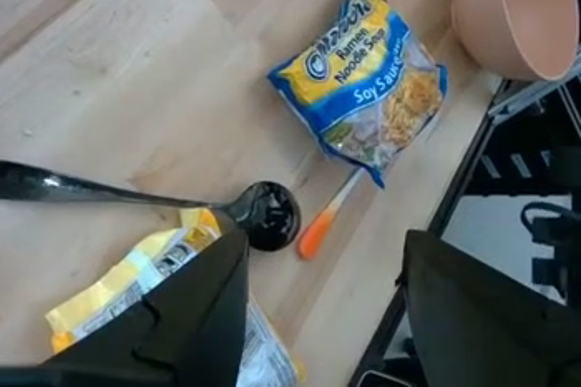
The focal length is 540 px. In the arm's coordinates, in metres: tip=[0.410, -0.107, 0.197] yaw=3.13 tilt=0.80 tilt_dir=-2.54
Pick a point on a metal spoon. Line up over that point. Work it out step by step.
Metal spoon: at (263, 211)
Spot straight below the gripper: (35, 220)
Offset right in the picture ≈ 0.135 m
Offset up in the picture ≈ 0.003 m
Picture right, in the arm's axes = (cos(yaw), sin(yaw)) = (cos(3.13), sin(3.13)) = (-1.000, 0.012)
Picture up, in the arm's axes = (-sin(yaw), cos(yaw)) = (-0.012, -1.000)
Move = offset right × picture right + offset up × picture up = 0.135 × (-1.000, 0.012) + 0.003 × (-0.012, -1.000) = (-0.135, -0.001) m
Target = tip + move = (0.410, -0.107) + (-0.135, -0.001) = (0.275, -0.108) m
Distance to move = √((-0.135)² + (-0.001)²) = 0.135 m
Lined up before moving (within 0.02 m)? 0.135 ≥ 0.02, so no
